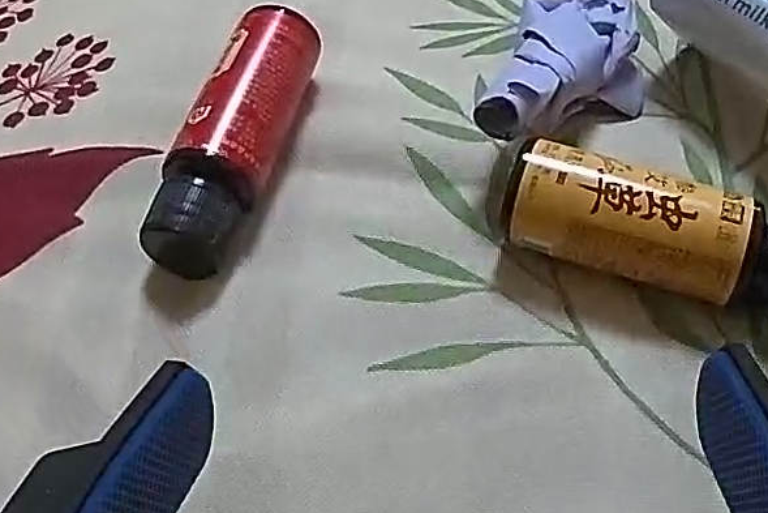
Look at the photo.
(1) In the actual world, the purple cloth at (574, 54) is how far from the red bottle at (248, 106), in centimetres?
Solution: 7.8 cm
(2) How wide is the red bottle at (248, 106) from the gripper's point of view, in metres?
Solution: 0.023 m
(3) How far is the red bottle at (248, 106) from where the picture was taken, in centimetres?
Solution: 18.0 cm
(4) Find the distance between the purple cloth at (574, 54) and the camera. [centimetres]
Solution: 19.1 cm
